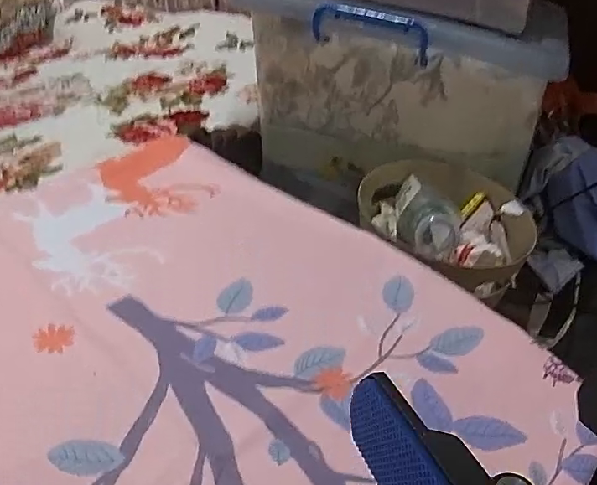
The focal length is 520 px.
- how far is it the bench at (78, 351) to the tan bin at (449, 217)
In metres, please. Number only.
= 0.366
- what is distance of the bench at (78, 351) to the camera
In metres, please. Number only.
= 0.339
- Please estimate how far point (553, 76) lies from point (157, 281). In metres, please. Number only.
= 0.504
- Find how much deeper point (553, 76) is than point (139, 270) in this image. In metres, please. Number only.
= 0.112
- depth from camera for the tan bin at (449, 217)
In metres, please. Number only.
= 0.506
- Camera-to-point (157, 281) range in metres? Number only.
= 0.416
- Which has the lower depth value, point (179, 375) or point (326, 153)?
= point (179, 375)
